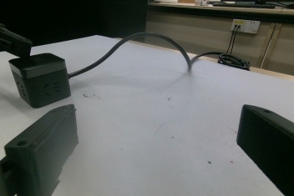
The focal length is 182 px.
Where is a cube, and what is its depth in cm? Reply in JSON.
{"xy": [41, 78], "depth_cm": 23.7}
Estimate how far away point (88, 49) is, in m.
0.505
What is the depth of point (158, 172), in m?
0.165
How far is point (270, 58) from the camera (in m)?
1.264
